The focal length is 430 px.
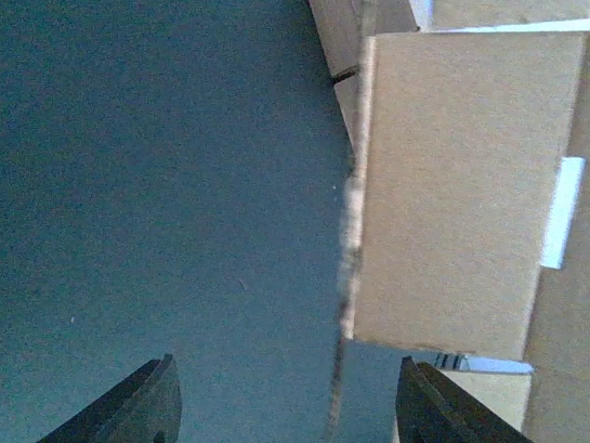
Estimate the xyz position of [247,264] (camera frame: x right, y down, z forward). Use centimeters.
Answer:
(-3.2, 2.9, 28.3)

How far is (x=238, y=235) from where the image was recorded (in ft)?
0.935

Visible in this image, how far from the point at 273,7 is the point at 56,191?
13.48 inches

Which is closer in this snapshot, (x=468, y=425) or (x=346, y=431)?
(x=468, y=425)

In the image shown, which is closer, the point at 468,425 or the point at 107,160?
the point at 468,425

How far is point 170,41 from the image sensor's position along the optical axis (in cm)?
28.4

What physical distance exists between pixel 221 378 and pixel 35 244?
0.121 metres

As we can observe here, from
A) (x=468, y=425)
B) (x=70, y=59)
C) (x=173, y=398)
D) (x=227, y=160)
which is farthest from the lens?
(x=227, y=160)

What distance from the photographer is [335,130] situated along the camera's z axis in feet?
1.602

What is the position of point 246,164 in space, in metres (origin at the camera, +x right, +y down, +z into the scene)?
(-0.036, -0.042, 0.317)

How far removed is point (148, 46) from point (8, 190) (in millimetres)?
139

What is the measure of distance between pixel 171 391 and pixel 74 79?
18.1 centimetres

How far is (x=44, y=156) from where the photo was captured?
18.5 cm

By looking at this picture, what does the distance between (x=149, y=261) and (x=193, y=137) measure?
0.314 ft

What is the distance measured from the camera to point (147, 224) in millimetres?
223

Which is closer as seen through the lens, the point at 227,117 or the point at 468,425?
the point at 468,425

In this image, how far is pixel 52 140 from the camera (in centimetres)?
19.1

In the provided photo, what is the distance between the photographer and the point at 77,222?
189 millimetres

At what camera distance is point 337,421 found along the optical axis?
0.320 meters

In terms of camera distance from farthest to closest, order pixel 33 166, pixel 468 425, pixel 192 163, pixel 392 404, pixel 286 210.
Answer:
1. pixel 392 404
2. pixel 286 210
3. pixel 192 163
4. pixel 33 166
5. pixel 468 425

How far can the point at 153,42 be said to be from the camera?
0.882ft

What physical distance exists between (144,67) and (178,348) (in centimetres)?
16.5

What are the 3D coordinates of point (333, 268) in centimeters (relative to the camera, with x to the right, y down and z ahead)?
(3.5, 4.3, 38.8)
